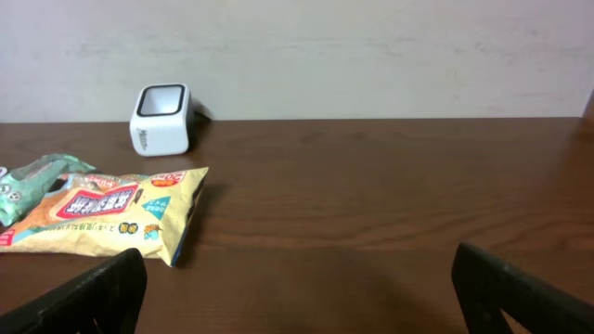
Is the yellow snack bag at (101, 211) still farther away than 8 cm along the line the tool tip is pointing? Return JSON.
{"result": true}
Before grasping the scanner, should you move the gripper right? Return JSON.
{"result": false}
Is the target, the yellow snack bag, left or right of where the fingers are? Return JSON.
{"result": "left"}
